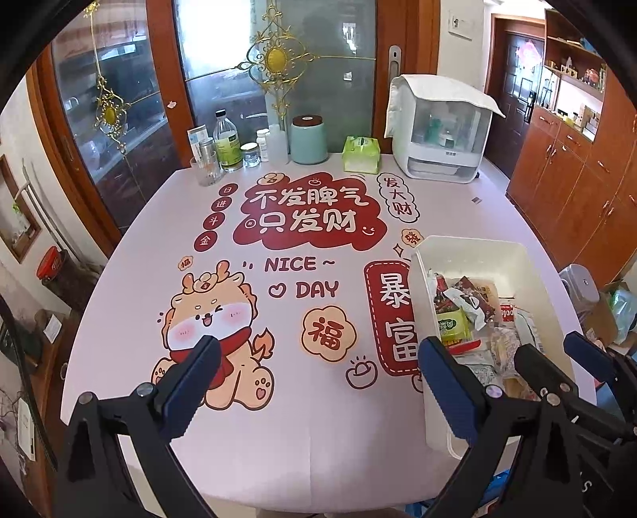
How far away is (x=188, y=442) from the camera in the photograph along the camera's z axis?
244 mm

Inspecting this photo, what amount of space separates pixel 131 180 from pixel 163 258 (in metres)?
1.38

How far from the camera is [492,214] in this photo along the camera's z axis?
0.52 metres

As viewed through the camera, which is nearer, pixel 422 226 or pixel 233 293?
pixel 233 293

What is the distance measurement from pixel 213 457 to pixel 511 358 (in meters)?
0.42

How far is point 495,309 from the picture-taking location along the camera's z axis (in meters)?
0.31

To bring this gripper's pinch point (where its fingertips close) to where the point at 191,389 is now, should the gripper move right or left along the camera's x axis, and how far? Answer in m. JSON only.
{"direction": "left", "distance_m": 0.048}

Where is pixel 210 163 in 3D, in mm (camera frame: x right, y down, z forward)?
(-326, -327, 649)

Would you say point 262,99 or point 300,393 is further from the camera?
point 262,99

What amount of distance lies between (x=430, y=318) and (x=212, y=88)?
832 millimetres

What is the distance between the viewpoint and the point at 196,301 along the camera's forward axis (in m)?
0.39

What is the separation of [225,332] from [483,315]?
0.39 meters

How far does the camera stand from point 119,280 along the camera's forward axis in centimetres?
43.0

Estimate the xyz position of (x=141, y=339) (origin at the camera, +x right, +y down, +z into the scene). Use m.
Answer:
(-0.312, 0.124, 0.343)

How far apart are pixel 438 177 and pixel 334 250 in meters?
0.42

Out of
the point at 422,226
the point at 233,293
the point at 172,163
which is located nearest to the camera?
the point at 233,293

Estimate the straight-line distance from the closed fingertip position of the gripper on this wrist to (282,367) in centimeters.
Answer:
22.1

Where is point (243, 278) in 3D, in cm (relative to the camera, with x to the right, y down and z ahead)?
(-13.0, 1.5, 42.2)

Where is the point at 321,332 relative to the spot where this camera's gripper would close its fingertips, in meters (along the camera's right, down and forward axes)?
(0.006, 0.057, 0.224)

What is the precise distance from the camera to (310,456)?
0.791 feet

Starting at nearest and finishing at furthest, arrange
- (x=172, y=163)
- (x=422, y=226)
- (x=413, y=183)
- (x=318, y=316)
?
(x=318, y=316) < (x=422, y=226) < (x=413, y=183) < (x=172, y=163)

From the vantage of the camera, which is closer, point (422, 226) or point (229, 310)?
point (229, 310)

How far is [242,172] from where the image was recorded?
67.7 cm

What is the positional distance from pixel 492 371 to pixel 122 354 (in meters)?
0.59

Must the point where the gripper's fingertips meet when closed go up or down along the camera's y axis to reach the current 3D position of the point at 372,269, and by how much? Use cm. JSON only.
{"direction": "up", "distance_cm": 3.5}

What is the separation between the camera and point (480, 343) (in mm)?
268

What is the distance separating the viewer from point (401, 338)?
13.42 inches
